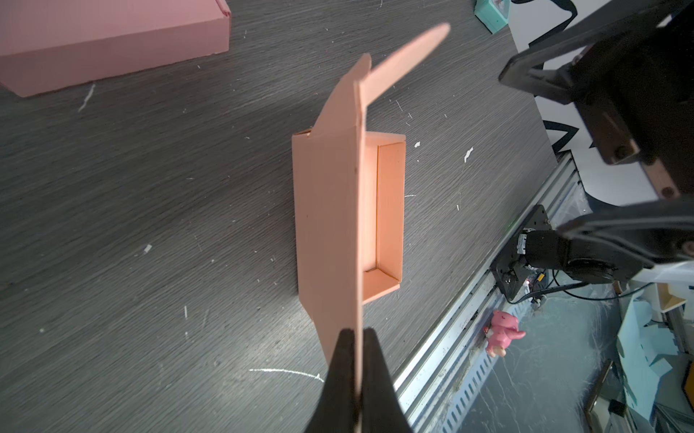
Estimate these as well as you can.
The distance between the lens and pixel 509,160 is 461 mm.
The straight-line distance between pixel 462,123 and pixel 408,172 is 150 mm.
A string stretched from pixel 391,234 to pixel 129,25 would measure 270 mm.
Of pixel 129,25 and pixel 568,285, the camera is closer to pixel 129,25.
